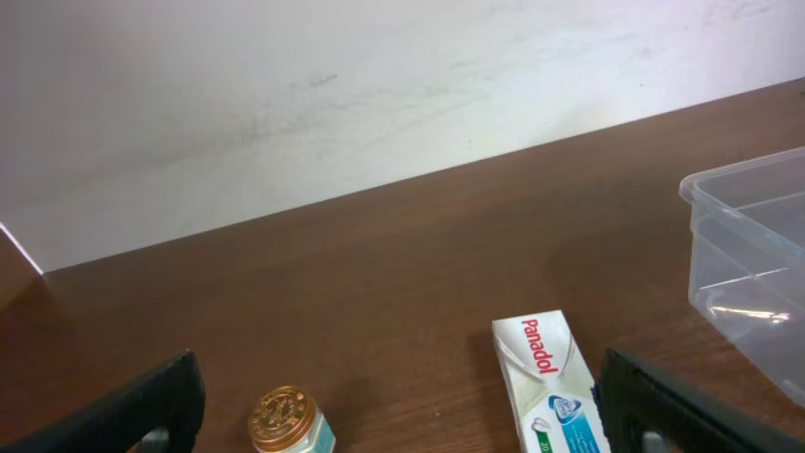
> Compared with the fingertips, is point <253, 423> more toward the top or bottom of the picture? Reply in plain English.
Point <253, 423> is nearer the bottom of the picture than the fingertips.
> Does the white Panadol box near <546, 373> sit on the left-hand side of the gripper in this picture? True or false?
False.
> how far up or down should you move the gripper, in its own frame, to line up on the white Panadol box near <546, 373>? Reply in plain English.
The TCP, moving up or down in the tool frame to center on the white Panadol box near <546, 373>, needs to go 11.8 centimetres down.
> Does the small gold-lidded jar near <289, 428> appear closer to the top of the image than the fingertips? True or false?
False.
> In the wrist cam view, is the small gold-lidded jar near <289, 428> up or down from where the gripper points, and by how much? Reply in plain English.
Viewed through the wrist-mounted camera, the small gold-lidded jar near <289, 428> is displaced vertically from the gripper's boresight by 13.1 centimetres down.
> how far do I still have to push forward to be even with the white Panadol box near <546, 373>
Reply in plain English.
The forward distance from the fingertips along the gripper's axis to the white Panadol box near <546, 373> is 11.5 centimetres.
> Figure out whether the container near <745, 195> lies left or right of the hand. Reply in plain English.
The container near <745, 195> lies to the gripper's right.
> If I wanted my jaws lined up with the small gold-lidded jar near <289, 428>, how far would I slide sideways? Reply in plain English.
For the fingers to line up with the small gold-lidded jar near <289, 428>, the hand should shift 6.4 centimetres left.
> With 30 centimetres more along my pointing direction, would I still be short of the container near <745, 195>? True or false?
False.
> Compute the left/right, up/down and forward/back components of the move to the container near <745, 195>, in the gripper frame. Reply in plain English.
The fingertips will meet the container near <745, 195> after a gripper-frame move of 23.4 centimetres right, 3.0 centimetres down and 18.8 centimetres forward.
